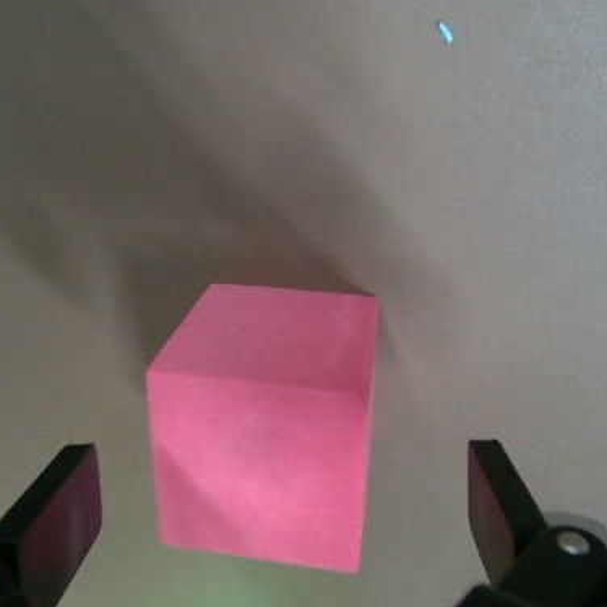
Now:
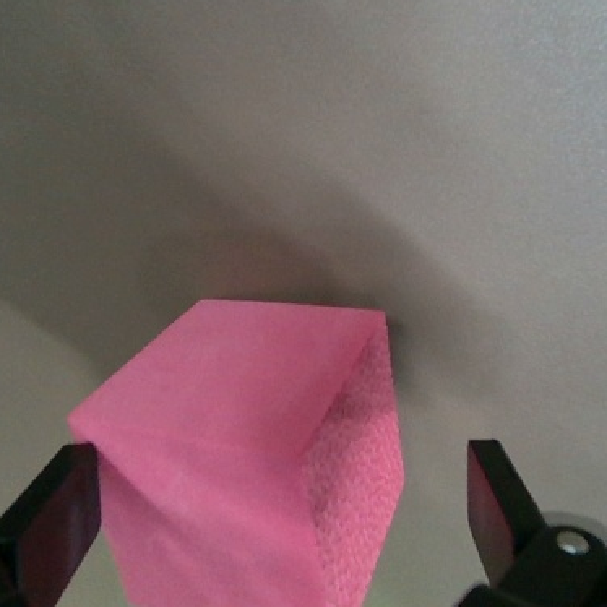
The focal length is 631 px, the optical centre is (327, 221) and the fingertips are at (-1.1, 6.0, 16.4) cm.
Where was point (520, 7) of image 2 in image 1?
[518, 85]
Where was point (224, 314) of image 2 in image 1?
[242, 294]
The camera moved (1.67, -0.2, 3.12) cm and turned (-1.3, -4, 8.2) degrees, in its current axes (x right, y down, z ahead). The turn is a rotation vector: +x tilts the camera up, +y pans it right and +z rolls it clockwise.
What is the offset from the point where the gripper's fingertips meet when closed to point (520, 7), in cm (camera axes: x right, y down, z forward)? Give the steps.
Same point in image 1: (518, 85)
Lens distortion: small
Corrected for the turn = (518, 85) rotated by (1.3, 4, -8.2) degrees = (545, 37)
Disparity in y = 37 - 7 = 30 px
Pixels from centre = 37 - 221 = -184 px
Depth = (focal length * move down - pixels from centre * move ahead) / disparity = (631 * (-0.2) - (-184) * 3.12) / 30 = (-126.2 - (-574.08)) / 30 = 447.88 / 30 = 14.9 cm
Right of the camera = (x - centre x) * depth / focal length = (520 - 327) * 14.9 / 631 = 4.6 cm
Down from the camera = (y - centre y) * depth / focal length = (7 - 221) * 14.9 / 631 = -5.1 cm
From the fingertips = (right, down, depth) - fingertips = (4.6, -5.1, 14.9) - (-1.1, 6.0, 16.4) = (5.7, -11.1, -1.5) cm
Between the fingers? no
